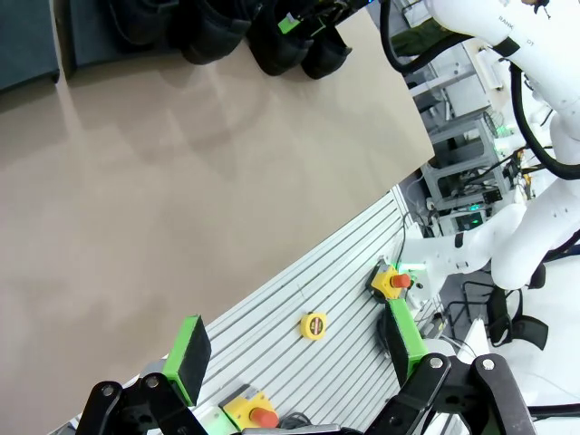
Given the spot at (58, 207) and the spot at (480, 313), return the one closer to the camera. The spot at (58, 207).
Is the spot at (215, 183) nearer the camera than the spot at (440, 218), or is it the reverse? The spot at (215, 183).
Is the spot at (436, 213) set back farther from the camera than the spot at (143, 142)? Yes.
